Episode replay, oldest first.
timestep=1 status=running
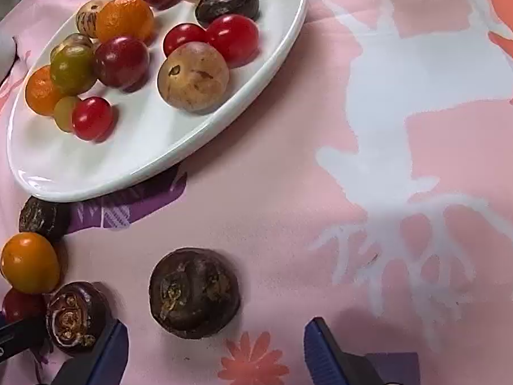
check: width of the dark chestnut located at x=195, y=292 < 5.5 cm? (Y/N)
Y.
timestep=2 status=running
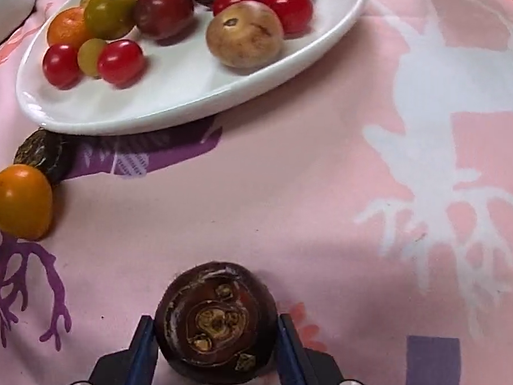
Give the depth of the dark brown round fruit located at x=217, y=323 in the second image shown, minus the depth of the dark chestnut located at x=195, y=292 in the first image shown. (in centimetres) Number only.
-4.1
